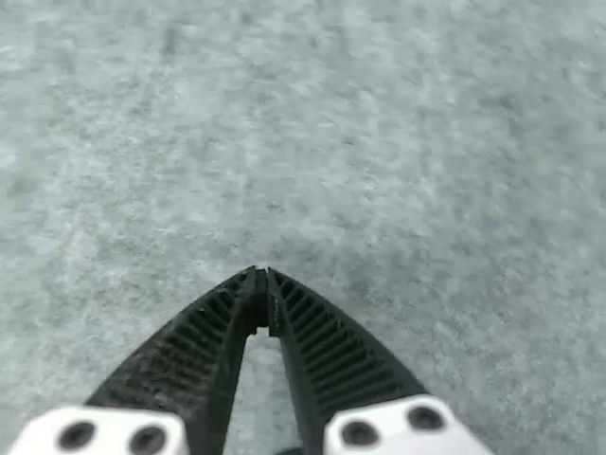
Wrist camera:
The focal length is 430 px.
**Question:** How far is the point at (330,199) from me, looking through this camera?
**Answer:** 0.146 m

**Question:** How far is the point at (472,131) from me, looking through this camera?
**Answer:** 0.150 m

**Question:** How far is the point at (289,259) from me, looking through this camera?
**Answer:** 0.144 m

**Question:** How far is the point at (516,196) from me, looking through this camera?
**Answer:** 0.147 m

